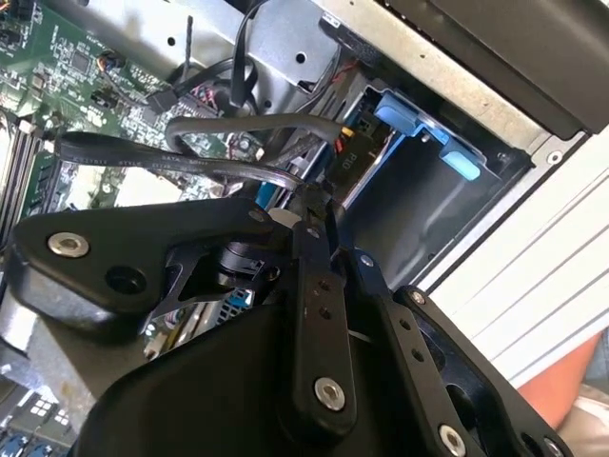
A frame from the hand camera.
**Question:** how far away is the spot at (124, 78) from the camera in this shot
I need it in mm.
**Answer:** Roughly 275 mm

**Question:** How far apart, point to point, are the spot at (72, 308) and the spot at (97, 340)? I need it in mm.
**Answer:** Roughly 7 mm

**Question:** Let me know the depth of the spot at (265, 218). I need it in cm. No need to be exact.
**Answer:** Roughly 11 cm

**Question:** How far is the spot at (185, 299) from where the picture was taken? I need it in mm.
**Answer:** Roughly 97 mm

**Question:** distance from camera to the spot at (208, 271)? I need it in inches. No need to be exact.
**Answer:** Roughly 4 in

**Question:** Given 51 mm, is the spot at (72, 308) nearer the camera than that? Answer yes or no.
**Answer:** No

